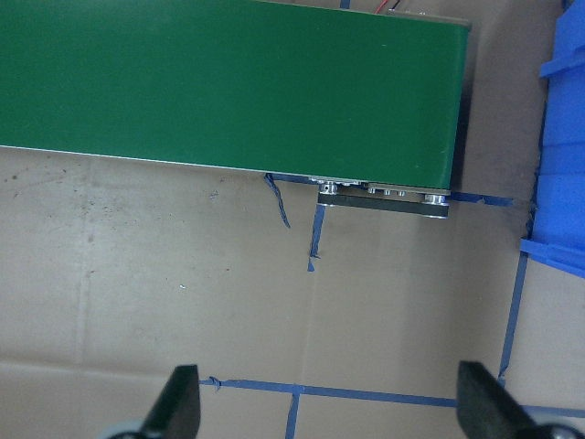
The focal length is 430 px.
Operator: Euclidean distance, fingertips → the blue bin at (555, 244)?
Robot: 14.6 in
